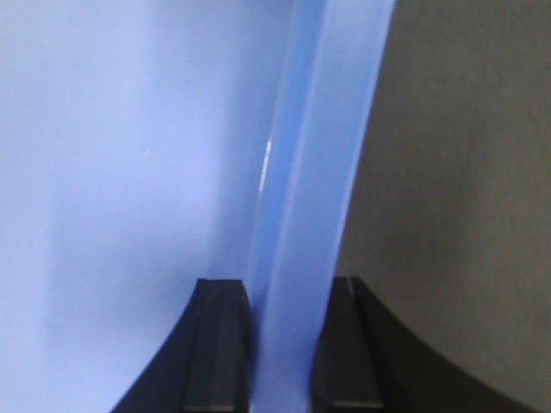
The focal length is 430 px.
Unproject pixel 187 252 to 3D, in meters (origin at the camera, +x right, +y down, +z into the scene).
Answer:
(-0.031, 0.022, 0.153)

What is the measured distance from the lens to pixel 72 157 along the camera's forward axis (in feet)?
0.45

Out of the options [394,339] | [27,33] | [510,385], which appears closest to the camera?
[394,339]

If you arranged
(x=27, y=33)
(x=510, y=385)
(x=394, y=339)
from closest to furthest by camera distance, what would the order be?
(x=394, y=339) < (x=27, y=33) < (x=510, y=385)

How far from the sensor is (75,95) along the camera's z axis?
0.446 ft

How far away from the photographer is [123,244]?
0.471 feet

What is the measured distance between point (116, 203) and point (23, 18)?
6.7 centimetres

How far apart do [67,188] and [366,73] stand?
0.10m

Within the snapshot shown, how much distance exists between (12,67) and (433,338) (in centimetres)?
24.7

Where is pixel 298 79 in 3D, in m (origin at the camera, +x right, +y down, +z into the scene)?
(0.007, -0.034, 0.129)

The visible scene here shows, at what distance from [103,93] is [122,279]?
63 millimetres

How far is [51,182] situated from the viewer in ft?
0.46

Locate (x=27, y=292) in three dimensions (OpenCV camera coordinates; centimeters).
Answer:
(-8.5, 3.5, 14.8)

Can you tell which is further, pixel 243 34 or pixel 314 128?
pixel 243 34

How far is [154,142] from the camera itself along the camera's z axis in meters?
0.14

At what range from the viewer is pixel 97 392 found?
0.16m

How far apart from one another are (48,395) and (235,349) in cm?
11.5

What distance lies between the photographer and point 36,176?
14.0 cm

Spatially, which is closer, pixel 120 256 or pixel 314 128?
pixel 314 128

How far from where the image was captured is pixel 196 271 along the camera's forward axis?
0.515 feet

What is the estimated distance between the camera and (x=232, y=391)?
7.1 cm

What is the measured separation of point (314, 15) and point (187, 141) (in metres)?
0.06

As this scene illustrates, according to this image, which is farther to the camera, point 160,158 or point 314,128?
point 160,158
